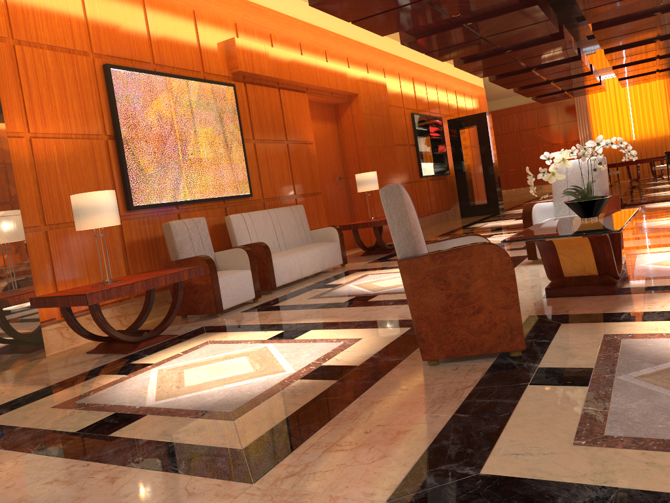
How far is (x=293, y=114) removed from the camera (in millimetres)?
8649

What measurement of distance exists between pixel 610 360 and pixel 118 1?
5.63 m

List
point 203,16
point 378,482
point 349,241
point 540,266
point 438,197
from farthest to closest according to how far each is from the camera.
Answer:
1. point 438,197
2. point 349,241
3. point 203,16
4. point 540,266
5. point 378,482

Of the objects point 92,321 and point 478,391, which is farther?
point 92,321

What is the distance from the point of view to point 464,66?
12.1 meters

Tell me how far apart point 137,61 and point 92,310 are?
300 cm

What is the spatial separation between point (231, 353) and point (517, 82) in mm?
13471

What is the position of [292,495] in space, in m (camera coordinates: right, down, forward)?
(-0.14, 0.86, 1.88)

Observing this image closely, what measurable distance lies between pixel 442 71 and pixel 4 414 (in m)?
14.0

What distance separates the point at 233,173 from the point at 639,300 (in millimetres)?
4873

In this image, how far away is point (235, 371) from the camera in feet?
11.4

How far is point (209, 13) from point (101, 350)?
4.50 m

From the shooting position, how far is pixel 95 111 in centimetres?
557

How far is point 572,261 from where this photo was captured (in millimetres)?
4127

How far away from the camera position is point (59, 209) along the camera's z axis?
5.13 meters

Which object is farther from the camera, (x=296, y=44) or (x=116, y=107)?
(x=296, y=44)

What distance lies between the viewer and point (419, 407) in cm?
246

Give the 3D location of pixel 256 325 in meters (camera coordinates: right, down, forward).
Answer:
(-0.65, 0.80, 4.78)

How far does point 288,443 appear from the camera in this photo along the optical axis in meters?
2.30

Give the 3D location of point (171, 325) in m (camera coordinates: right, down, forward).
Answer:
(-1.52, 0.91, 5.39)

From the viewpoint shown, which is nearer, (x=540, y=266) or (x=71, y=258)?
(x=71, y=258)

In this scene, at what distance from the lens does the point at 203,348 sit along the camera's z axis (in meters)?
4.22

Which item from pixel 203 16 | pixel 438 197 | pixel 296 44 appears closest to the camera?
pixel 203 16
